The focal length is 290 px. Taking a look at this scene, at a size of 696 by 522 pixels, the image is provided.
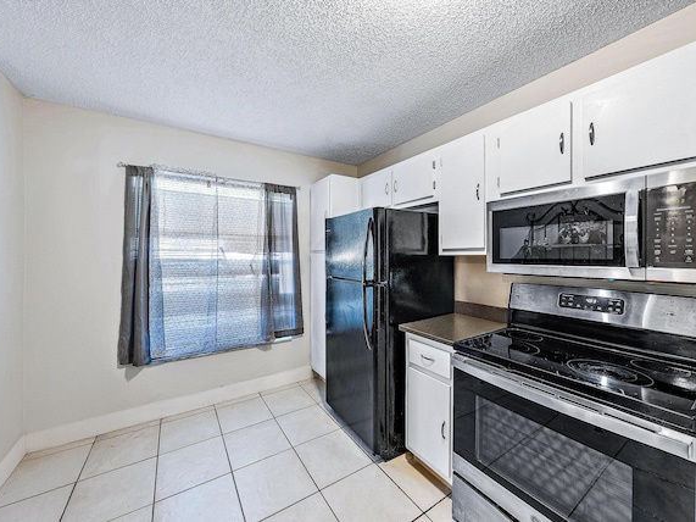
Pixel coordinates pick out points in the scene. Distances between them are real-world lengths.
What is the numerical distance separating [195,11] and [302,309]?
247 cm

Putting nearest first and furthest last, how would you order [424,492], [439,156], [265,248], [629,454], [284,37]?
[629,454] → [284,37] → [424,492] → [439,156] → [265,248]

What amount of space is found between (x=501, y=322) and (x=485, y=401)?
0.80m

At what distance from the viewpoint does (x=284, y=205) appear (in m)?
2.93

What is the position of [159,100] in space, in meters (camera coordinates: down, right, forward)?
(-1.15, -1.37, 2.01)

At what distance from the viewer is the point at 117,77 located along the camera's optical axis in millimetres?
1736

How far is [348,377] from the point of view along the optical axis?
87.0 inches

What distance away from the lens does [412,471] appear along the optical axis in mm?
1879

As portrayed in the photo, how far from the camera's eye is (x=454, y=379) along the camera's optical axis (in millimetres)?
1553

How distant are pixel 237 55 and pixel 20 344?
7.93 feet

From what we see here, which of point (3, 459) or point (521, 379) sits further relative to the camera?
point (3, 459)

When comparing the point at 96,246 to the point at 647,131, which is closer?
the point at 647,131

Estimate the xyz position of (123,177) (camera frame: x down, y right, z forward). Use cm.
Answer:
(-67, -181, 223)

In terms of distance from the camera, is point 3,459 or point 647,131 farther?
point 3,459

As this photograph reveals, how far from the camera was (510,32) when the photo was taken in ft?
4.87

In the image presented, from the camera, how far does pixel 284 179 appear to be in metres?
3.00

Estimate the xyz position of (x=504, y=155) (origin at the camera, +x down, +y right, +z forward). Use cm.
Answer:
(-61, 89, 170)

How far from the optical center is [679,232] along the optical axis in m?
1.15

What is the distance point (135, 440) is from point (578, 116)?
11.4 ft

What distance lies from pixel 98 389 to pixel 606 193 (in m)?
3.47

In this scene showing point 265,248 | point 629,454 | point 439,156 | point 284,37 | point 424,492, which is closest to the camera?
point 629,454

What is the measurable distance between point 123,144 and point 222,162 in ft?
2.46

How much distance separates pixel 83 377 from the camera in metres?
2.11
